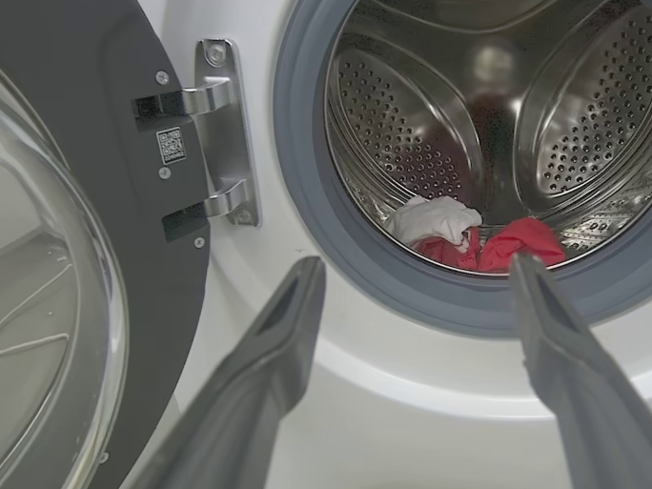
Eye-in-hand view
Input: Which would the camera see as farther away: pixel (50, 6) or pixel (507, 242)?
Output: pixel (507, 242)
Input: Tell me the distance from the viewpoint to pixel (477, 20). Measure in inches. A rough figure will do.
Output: 24 in
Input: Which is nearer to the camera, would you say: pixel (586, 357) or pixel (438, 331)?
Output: pixel (586, 357)
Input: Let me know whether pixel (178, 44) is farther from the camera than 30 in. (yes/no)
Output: no
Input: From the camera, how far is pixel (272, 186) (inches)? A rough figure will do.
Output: 15 in
